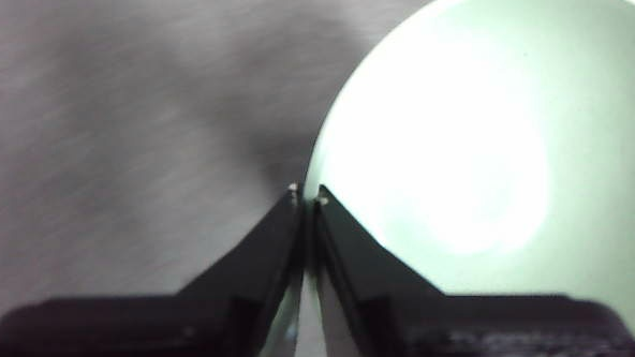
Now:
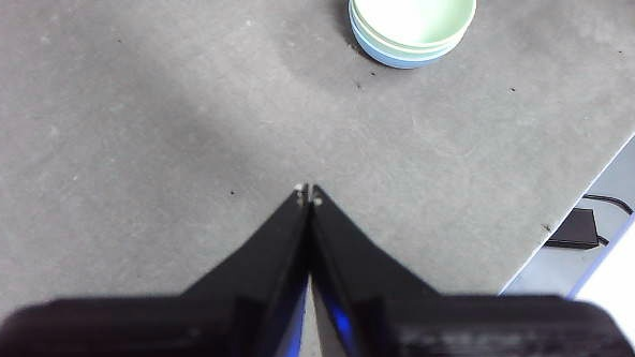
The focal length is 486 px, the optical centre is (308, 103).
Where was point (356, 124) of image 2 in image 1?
hidden
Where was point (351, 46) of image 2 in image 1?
hidden
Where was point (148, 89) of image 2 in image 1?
[82, 57]
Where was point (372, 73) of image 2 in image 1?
hidden
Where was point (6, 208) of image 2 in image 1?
out of view
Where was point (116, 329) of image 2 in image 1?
on the gripper
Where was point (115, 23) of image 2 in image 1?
out of view
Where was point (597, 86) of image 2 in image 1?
out of view
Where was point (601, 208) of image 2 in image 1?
hidden
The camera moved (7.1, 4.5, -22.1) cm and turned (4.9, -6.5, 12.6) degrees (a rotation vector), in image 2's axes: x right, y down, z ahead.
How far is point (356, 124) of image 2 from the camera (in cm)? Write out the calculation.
Same point in image 1: hidden, so can't triangulate
Depth by eye ≈ 55.8 cm
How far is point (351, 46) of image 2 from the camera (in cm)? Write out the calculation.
Same point in image 1: hidden, so can't triangulate
Depth by eye ≈ 60.7 cm
